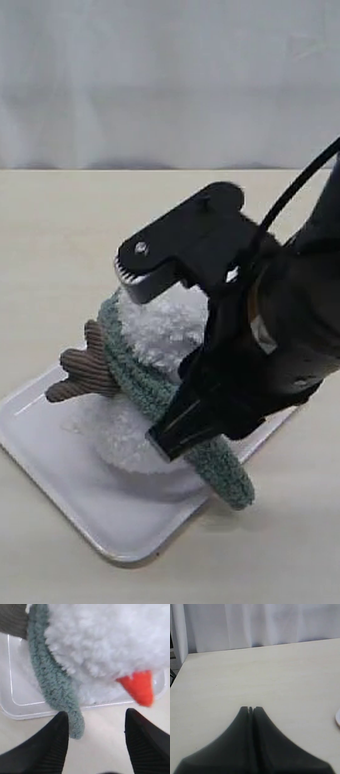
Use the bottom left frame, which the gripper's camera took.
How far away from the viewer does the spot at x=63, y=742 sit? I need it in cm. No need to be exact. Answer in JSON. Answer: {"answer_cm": 10}
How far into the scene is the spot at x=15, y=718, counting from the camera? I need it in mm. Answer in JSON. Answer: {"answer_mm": 256}
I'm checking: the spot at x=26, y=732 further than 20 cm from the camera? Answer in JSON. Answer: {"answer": true}
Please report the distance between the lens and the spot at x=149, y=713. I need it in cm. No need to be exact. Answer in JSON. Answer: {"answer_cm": 29}
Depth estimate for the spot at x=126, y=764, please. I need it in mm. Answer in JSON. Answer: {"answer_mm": 281}
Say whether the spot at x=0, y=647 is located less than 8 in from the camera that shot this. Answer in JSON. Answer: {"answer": false}
